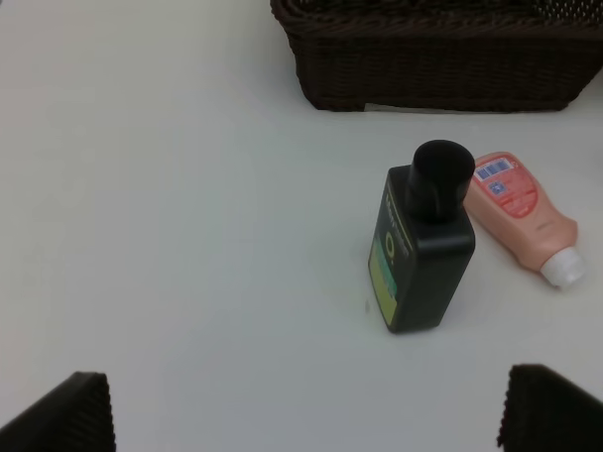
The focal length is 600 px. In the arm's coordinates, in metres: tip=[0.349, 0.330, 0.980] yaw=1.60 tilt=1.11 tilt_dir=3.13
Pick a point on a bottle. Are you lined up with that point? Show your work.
Bottle: pixel (420, 249)
Where the gripper would land if lowered straight down: below the picture
Gap right in the picture ≈ 0.078 m
Gap up in the picture ≈ 0.152 m
Picture right, in the arm's axes = (cos(yaw), sin(yaw)) = (cos(1.60), sin(1.60)) = (-0.029, 1.000)
Picture up, in the arm's axes = (-sin(yaw), cos(yaw)) = (-1.000, -0.029)
Move = gap right · picture right + gap up · picture up = 0.078 · (-0.029, 1.000) + 0.152 · (-1.000, -0.029) = (-0.154, 0.074) m
Target = tip + move = (0.349, 0.330) + (-0.154, 0.074) = (0.195, 0.404) m
Length of the move = √((-0.154)² + 0.074²) = 0.171 m
Lined up (within 0.02 m)? 0.171 ≥ 0.02, so no
